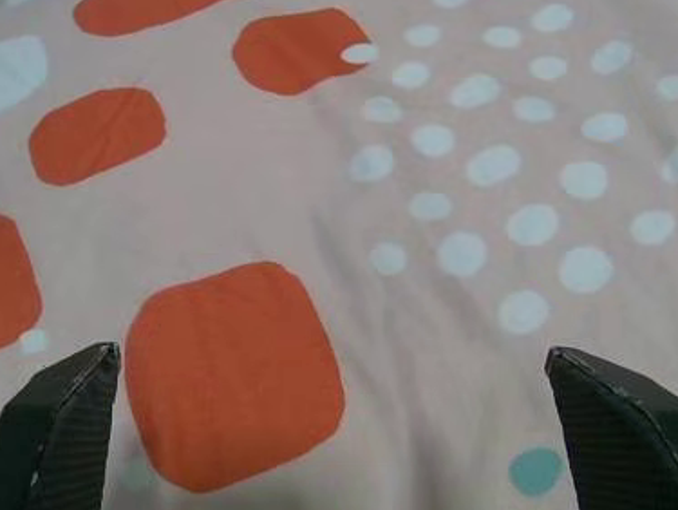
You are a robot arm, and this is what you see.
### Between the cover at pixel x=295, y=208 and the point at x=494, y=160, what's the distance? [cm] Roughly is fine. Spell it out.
six centimetres

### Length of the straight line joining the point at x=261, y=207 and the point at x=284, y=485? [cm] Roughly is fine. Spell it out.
eight centimetres

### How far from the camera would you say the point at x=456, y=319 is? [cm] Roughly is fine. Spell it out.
twenty-one centimetres

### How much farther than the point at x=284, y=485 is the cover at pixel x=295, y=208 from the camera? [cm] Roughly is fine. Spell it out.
three centimetres

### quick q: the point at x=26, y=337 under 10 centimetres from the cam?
no

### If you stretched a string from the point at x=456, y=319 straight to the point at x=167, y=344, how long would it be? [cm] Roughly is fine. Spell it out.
eight centimetres

